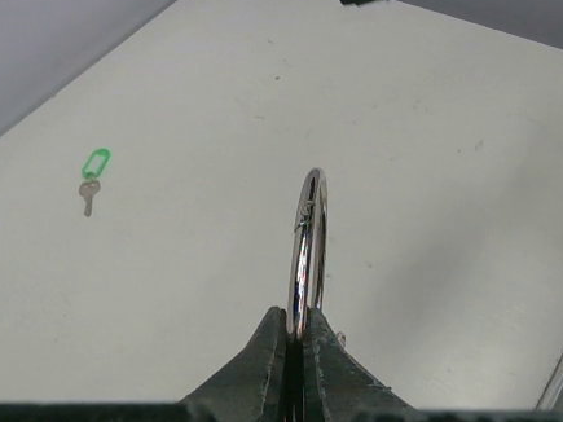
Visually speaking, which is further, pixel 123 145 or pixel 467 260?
pixel 123 145

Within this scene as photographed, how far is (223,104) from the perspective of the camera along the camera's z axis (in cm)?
66.9

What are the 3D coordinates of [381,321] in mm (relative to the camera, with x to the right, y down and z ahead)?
(92, 102, 458)

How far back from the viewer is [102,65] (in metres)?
0.758

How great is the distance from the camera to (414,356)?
43.4 cm

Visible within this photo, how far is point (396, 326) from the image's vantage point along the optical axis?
17.84 inches

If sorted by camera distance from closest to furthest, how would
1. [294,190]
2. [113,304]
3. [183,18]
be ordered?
[113,304] → [294,190] → [183,18]

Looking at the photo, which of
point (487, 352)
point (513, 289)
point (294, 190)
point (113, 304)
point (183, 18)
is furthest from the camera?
point (183, 18)

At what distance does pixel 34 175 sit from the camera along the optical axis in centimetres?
63.9

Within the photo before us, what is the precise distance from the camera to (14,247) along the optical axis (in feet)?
1.880

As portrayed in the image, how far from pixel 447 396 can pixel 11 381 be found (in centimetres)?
40.1

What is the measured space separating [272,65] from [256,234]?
0.278 m

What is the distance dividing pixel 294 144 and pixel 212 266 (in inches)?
7.16

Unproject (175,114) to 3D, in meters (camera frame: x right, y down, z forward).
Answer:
(-0.136, -0.123, 0.671)

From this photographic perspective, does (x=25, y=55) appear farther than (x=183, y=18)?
No

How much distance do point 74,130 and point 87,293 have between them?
0.256 meters

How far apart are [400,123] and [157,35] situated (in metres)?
0.403

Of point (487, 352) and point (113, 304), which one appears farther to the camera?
point (113, 304)

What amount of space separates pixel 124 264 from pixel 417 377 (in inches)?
12.46

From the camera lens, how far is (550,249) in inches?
18.79

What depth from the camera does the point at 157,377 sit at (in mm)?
456

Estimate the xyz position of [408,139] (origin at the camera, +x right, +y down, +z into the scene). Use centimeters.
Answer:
(14.7, -8.2, 58.9)

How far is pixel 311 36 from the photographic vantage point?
73.1 cm
